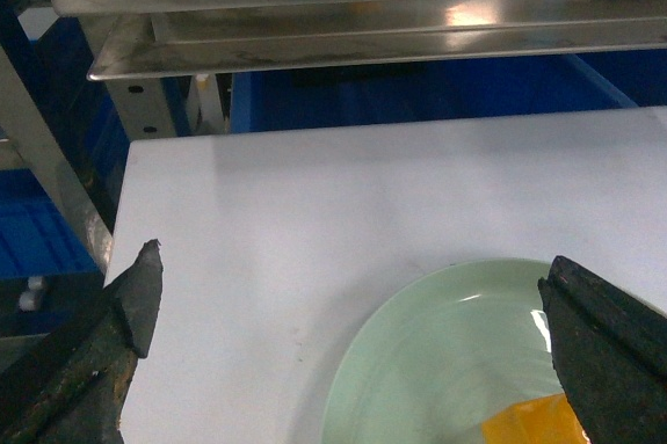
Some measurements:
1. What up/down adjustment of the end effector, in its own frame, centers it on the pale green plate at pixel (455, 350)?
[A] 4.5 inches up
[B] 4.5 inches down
B
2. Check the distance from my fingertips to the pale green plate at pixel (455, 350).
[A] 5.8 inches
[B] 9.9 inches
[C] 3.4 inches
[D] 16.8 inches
A
